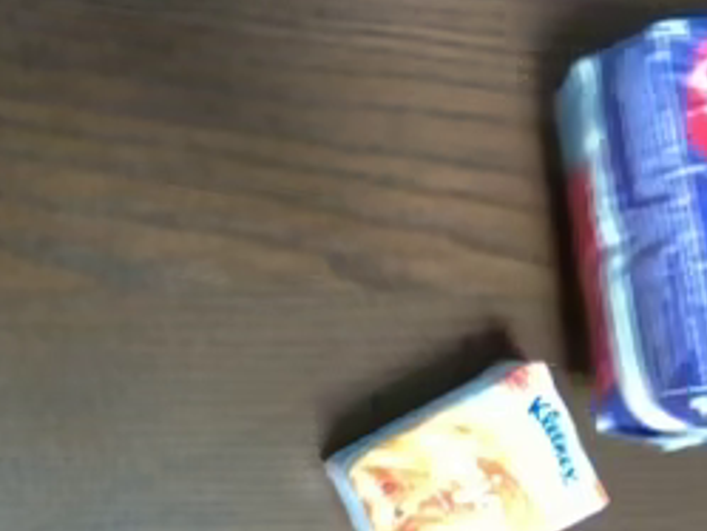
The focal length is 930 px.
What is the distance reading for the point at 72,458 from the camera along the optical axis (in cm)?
27.6

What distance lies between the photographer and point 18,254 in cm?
28.0

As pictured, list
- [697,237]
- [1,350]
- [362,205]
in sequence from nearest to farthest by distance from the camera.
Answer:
[1,350]
[697,237]
[362,205]

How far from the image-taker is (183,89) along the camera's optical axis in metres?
0.308

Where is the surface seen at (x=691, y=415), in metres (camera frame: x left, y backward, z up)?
(-0.098, -0.300, -0.046)

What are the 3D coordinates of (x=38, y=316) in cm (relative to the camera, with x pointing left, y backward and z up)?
(9.9, -27.9, -1.6)

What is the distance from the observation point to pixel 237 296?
0.304 meters

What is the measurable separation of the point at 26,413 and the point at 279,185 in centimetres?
11.3

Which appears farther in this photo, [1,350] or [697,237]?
[697,237]

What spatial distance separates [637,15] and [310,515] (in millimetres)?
220

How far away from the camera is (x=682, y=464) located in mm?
353

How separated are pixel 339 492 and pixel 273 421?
3.1cm

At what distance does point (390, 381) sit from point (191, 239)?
8.2cm

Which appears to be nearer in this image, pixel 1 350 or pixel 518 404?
pixel 1 350

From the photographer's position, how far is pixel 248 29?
320mm

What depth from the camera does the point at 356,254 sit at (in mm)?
321

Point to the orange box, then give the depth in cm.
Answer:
(469, 484), 29.4 cm

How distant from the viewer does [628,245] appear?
308mm
